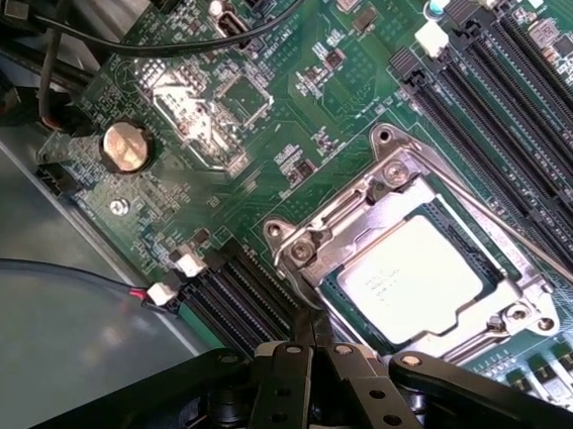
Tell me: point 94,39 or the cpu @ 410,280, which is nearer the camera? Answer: point 94,39
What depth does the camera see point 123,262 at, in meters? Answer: 0.181 meters
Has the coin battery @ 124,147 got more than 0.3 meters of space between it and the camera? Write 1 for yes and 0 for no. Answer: 0
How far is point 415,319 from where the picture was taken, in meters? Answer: 0.156 meters
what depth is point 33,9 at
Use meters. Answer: 0.121 meters
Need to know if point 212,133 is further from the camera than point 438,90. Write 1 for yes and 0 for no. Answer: 1
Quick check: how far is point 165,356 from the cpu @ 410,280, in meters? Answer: 0.106 meters
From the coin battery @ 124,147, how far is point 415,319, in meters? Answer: 0.136 meters
